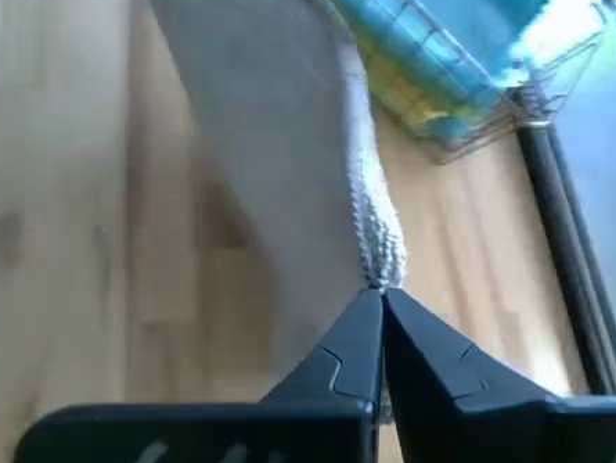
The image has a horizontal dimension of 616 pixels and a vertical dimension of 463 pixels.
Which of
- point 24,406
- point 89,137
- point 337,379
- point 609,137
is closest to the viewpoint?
point 337,379

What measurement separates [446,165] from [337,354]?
0.411m

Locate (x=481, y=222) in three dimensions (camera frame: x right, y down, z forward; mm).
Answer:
(175, -9, 441)

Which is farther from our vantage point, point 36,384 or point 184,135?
point 184,135

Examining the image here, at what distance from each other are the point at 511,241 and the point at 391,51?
223mm

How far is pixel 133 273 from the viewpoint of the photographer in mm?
306

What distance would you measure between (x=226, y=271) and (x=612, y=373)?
40.3 centimetres

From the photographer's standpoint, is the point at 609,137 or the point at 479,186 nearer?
the point at 479,186

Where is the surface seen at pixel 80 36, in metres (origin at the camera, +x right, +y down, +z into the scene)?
(-0.170, -0.146, 0.351)

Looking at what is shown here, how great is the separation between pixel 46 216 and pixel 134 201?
0.053 metres

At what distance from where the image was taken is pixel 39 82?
1.074 feet

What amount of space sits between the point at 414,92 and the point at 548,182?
0.645 ft

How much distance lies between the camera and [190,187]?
0.341m

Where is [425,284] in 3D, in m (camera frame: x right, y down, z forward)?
(0.104, 0.047, 0.389)

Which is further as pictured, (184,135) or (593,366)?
(593,366)

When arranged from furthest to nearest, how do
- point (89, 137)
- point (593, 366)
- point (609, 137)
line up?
1. point (609, 137)
2. point (593, 366)
3. point (89, 137)

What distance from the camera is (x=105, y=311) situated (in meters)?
0.292

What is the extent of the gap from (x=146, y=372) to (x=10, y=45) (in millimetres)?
246

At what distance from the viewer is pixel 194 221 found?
13.11 inches

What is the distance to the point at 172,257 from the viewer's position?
319 mm

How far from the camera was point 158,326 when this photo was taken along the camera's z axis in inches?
11.81

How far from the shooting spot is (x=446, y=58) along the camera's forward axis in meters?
0.374

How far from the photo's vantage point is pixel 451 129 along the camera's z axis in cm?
43.0
